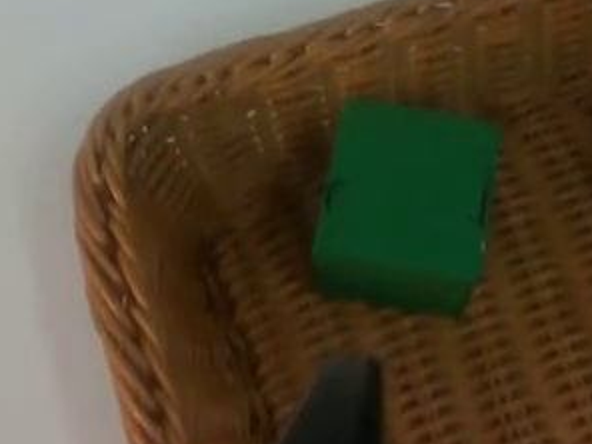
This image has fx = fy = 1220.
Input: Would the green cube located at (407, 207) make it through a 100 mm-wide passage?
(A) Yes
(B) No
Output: A
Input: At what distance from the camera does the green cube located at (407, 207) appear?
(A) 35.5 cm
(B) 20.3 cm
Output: A
